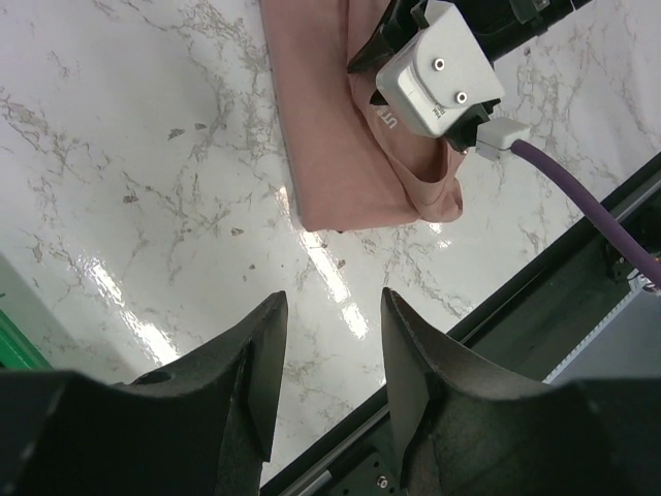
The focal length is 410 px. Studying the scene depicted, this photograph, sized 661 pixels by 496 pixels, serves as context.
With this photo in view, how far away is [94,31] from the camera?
291mm

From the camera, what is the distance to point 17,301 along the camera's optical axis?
0.28 m

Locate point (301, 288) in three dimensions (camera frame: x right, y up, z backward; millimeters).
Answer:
(-33, -36, -376)

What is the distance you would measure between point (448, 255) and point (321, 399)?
20.3cm

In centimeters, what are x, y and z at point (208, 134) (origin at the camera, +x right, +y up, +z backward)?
(-10.5, 9.4, -33.0)

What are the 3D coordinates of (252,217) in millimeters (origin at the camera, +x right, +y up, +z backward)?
(-73, 28, -352)

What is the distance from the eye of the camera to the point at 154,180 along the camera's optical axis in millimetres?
316

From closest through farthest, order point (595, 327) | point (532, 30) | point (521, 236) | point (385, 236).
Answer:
point (532, 30)
point (385, 236)
point (521, 236)
point (595, 327)

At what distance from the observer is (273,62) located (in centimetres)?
33.6

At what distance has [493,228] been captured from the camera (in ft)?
1.55

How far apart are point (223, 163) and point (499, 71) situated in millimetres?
330

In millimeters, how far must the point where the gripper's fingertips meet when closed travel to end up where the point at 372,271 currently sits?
260

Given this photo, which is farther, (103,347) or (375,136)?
(375,136)

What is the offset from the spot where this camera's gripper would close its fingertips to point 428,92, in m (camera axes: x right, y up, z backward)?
(0.045, 0.094, -0.043)

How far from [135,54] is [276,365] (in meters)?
0.29

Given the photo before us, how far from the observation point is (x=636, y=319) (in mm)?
611

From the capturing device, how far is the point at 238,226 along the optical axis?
1.139 feet

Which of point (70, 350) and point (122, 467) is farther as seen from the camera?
point (70, 350)

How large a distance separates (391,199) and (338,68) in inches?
4.84

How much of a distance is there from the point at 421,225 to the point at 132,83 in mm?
292

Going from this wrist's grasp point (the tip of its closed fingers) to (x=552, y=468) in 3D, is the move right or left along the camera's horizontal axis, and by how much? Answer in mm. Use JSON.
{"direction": "right", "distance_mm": 22}

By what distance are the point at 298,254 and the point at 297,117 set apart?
120 mm

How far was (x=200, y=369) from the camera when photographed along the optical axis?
78 millimetres

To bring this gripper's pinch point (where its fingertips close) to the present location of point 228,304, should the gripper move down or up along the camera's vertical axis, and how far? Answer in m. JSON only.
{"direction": "down", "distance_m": 0.029}

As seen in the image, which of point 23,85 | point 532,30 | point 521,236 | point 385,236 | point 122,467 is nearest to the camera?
point 122,467

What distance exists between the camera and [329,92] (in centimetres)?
33.9

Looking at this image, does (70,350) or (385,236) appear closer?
(70,350)
